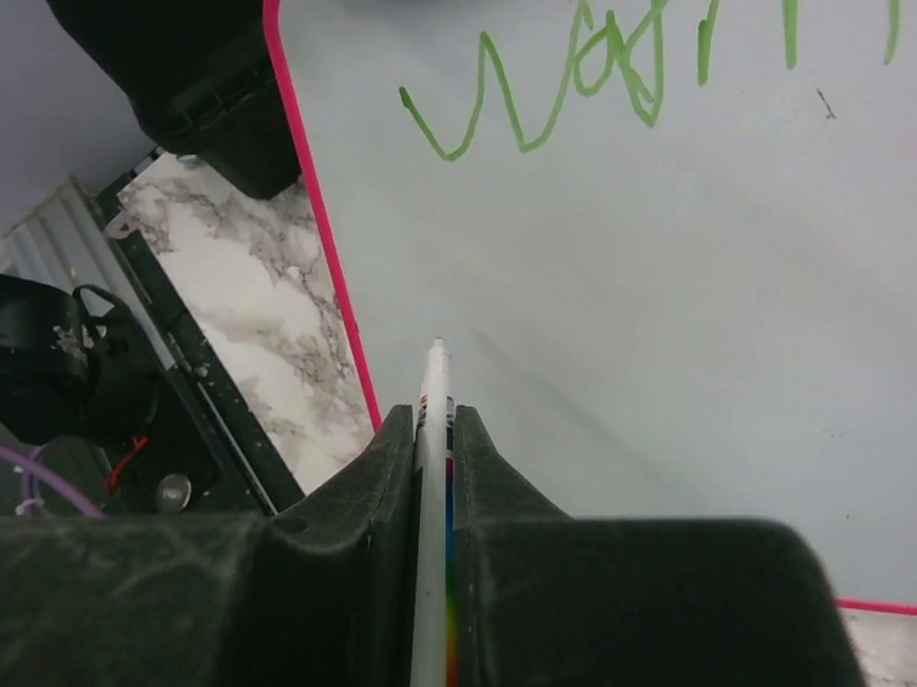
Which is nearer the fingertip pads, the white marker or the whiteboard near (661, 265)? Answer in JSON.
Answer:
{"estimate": "white marker"}
